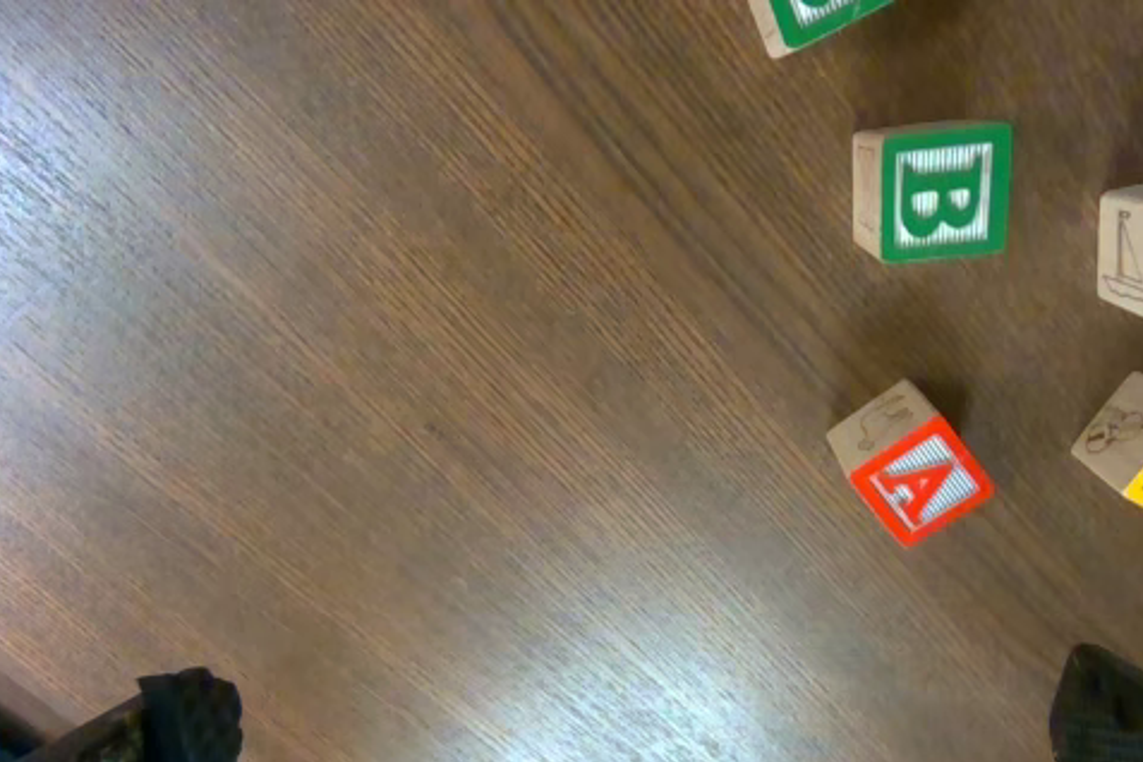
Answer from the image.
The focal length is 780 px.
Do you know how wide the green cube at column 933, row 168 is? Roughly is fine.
roughly 0.04 m
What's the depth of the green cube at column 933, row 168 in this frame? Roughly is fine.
roughly 0.18 m
